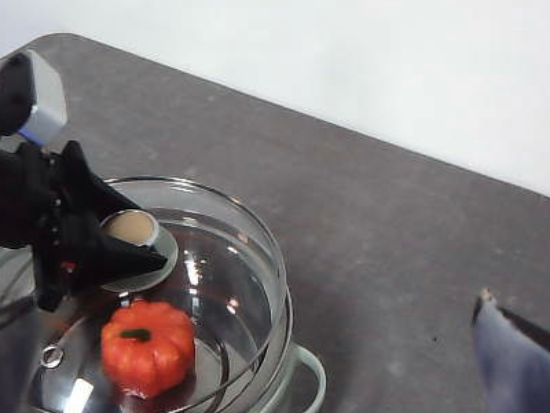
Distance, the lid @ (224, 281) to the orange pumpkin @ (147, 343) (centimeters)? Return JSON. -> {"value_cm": 10.0}
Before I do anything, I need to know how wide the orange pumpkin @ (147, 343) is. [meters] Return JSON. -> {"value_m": 0.075}
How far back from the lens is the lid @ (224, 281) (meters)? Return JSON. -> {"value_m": 0.573}
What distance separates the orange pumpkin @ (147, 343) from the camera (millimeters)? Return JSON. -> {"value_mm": 503}
